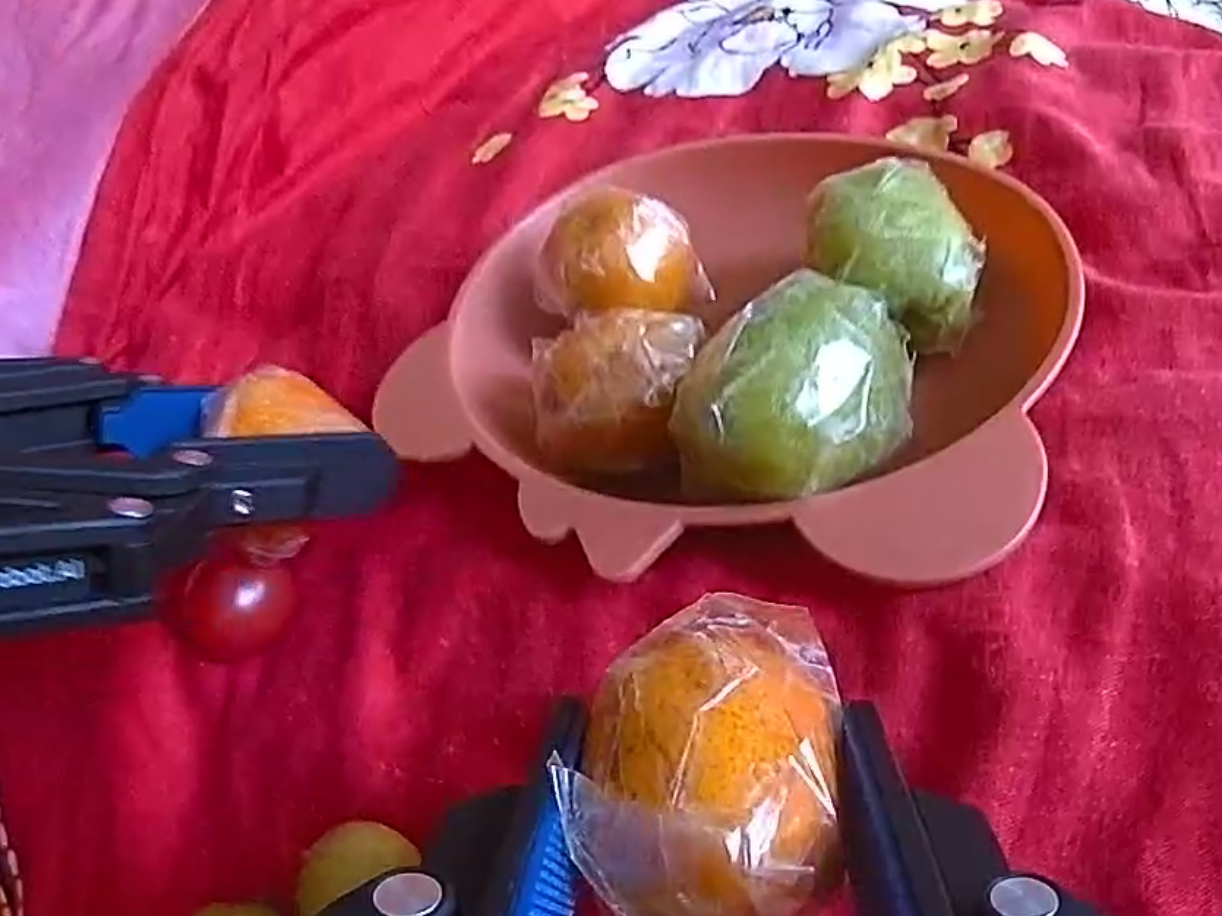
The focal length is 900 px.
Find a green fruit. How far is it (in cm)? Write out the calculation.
Position in the image: (792, 404)
Endpoints: (681, 385), (911, 385)
Span in pixels = 911 - 681 = 230 px
Physical span: about 4.4 cm
Depth = focal length * physical span / span in pixels = 900 * 4.4 / 230 = 17.2 cm
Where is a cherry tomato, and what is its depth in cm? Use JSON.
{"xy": [230, 607], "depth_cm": 18.9}
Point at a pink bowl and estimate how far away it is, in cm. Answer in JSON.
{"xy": [954, 502], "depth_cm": 15.5}
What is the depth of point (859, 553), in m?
0.154
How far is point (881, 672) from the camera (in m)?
0.147
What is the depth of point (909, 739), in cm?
13.9
